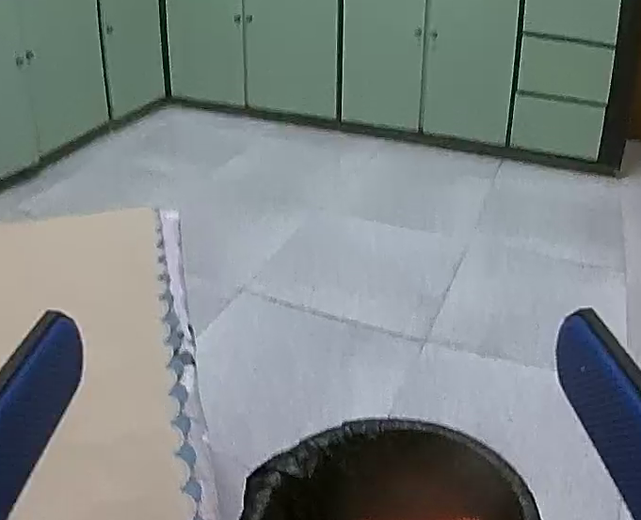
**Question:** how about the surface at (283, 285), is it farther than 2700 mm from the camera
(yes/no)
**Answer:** no

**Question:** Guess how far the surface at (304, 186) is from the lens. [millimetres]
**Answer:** The surface at (304, 186) sits about 2011 mm away.

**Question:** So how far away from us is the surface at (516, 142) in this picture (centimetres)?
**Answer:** Around 214.0 cm.

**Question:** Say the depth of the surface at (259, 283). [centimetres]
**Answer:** I'd say 153.7 cm.

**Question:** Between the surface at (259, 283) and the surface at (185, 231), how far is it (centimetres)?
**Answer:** About 36.3 cm.

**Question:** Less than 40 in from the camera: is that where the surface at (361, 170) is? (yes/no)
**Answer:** no

